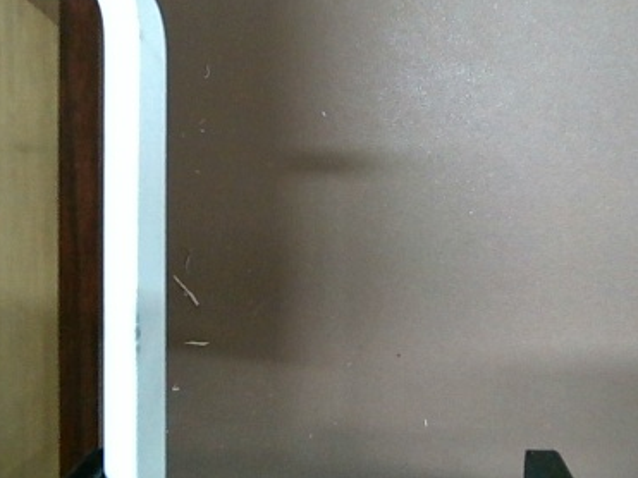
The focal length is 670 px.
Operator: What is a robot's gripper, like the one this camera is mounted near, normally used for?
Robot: It is normally used for grasping and holding objects.
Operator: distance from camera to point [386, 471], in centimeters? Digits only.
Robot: 26.7
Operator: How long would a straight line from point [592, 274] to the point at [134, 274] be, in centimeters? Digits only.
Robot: 17.2
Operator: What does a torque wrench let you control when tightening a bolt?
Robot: It lets you control how much torque is applied to the bolt.
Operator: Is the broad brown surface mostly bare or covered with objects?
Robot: It is mostly bare, with only a few small bits of debris on it.
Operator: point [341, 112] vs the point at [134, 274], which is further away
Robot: point [341, 112]
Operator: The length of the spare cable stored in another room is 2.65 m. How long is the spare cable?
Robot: 2.65 m
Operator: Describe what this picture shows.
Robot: A plain brown surface with a few small pale scraps on it, beside a white strip with a rounded corner, with dark reddish-brown and yellowish-tan areas at the left edge.
